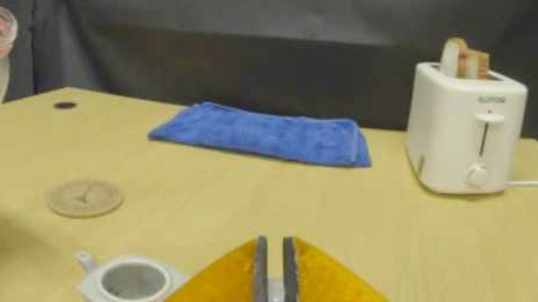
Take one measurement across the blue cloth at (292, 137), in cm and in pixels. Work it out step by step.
Physical size ≈ 35.2 cm
Opposite edges: (167, 122), (367, 146)
Size in pixels = √((367 − 167)² + (146 − 122)²) = 201 px
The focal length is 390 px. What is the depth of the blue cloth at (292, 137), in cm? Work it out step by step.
Distance = focal length × physical size ÷ size in pixels = 390 × 35.2 ÷ 201 = 68.3 cm
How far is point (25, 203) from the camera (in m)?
0.371
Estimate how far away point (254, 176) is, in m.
0.513
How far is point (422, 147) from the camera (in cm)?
50.0
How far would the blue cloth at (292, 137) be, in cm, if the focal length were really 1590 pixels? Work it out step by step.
Distance = focal length × physical size ÷ size in pixels = 1590 × 35.2 ÷ 201 = 278.4 cm
